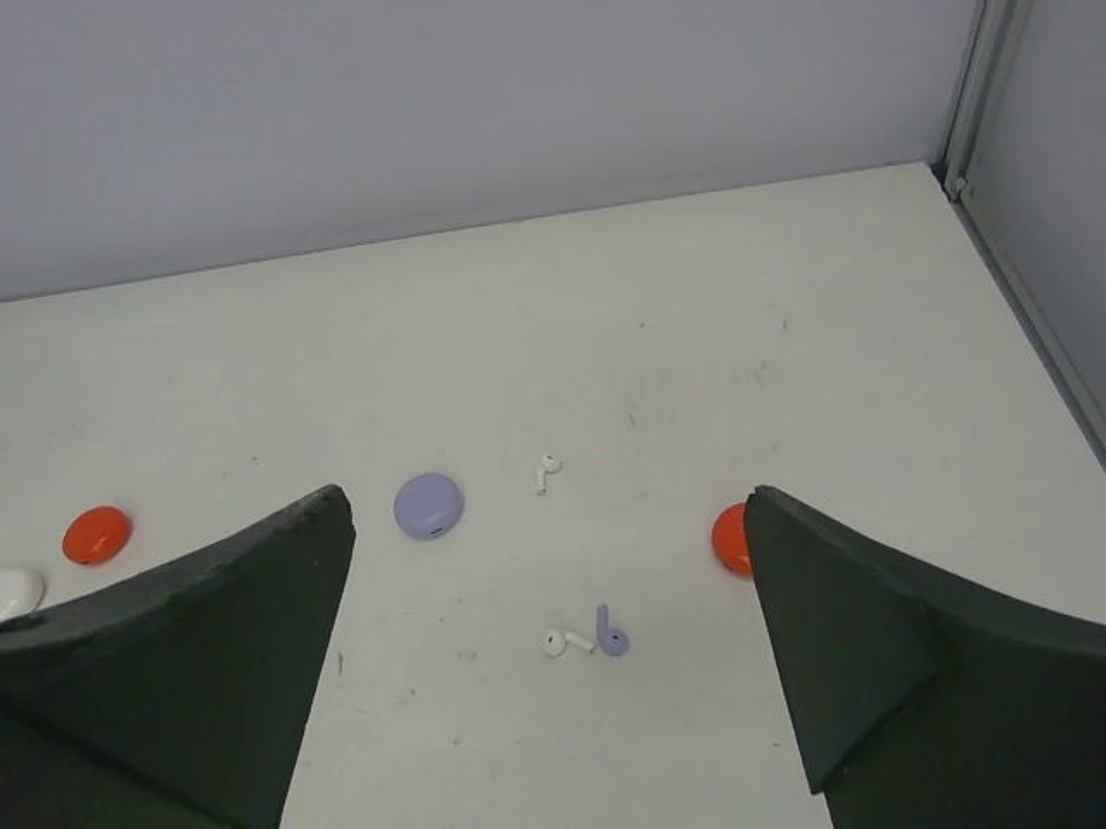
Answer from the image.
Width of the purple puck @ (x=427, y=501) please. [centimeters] 4.7
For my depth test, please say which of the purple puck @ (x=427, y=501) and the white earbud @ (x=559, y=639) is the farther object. purple puck
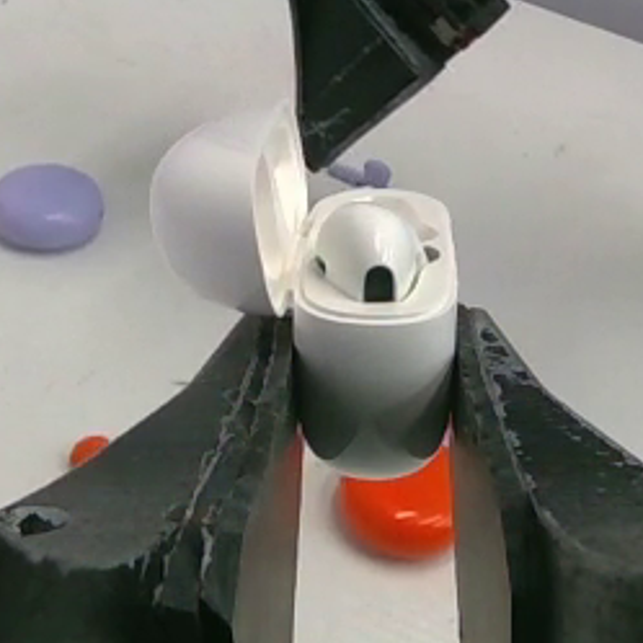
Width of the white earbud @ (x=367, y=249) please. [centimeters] 1.3
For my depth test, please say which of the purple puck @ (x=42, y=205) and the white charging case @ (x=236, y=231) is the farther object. purple puck
